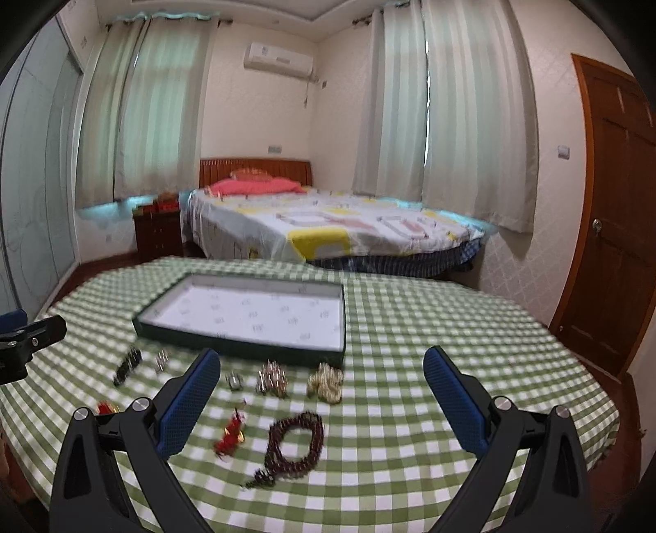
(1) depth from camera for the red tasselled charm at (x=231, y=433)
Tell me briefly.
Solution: Approximately 20 cm.
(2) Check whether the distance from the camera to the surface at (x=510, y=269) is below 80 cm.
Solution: no
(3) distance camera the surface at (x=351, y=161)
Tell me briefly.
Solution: The surface at (x=351, y=161) sits about 239 cm away.
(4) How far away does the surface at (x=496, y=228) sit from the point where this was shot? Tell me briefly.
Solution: It's 138 cm away.
